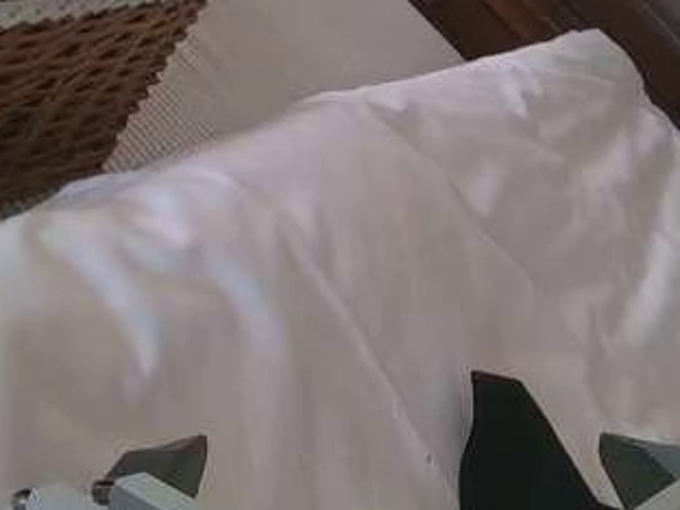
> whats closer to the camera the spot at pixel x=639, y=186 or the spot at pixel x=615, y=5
the spot at pixel x=639, y=186
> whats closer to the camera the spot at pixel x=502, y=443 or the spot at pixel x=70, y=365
the spot at pixel x=70, y=365
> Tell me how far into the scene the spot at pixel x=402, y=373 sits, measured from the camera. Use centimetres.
34.9 cm
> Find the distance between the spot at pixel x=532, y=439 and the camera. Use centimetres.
35.7 cm
